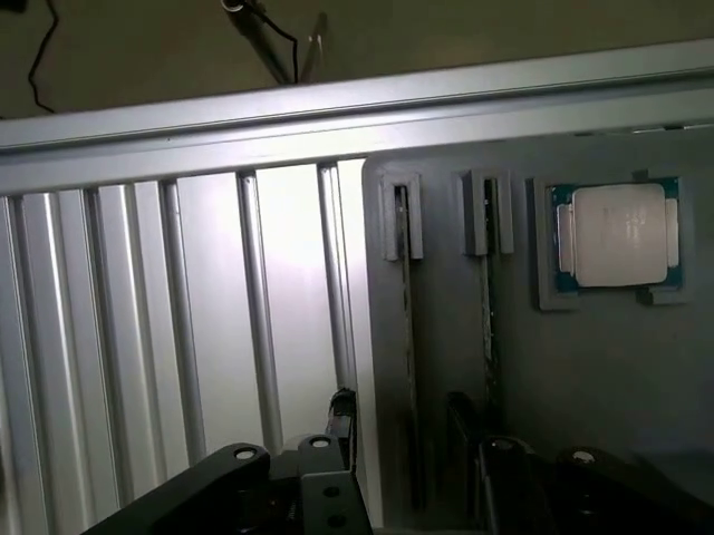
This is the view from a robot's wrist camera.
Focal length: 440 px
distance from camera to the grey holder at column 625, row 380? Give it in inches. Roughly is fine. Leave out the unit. 8
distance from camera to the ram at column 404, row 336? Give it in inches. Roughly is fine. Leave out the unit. 7
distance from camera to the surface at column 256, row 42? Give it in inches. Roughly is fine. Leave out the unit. 18
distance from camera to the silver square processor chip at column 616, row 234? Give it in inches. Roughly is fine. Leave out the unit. 7
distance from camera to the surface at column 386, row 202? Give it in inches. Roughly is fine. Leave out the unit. 7
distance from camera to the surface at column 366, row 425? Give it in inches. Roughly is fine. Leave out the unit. 8
